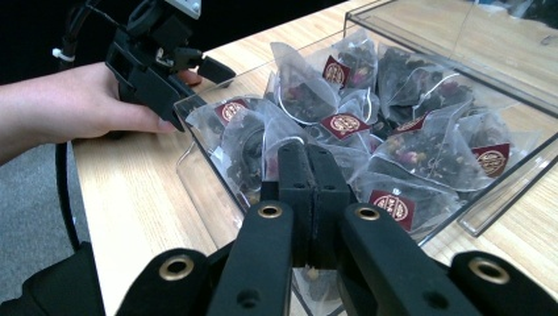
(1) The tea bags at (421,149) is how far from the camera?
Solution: Approximately 139 millimetres.
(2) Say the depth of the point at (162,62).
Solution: Approximately 242 millimetres.
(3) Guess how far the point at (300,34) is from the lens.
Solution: Approximately 420 millimetres.
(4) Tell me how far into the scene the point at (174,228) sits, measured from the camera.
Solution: Approximately 228 millimetres.
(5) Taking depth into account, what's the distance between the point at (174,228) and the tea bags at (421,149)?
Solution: Approximately 187 millimetres.
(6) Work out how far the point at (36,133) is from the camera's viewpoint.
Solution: Approximately 248 millimetres.
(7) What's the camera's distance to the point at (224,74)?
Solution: Approximately 336 millimetres.
